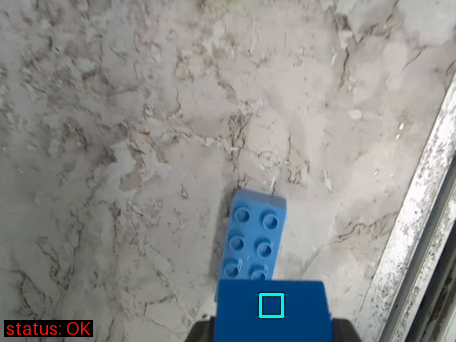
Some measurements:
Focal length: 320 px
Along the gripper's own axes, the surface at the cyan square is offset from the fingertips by 0.1 inches to the right, 0.7 inches up and 0.2 inches back.
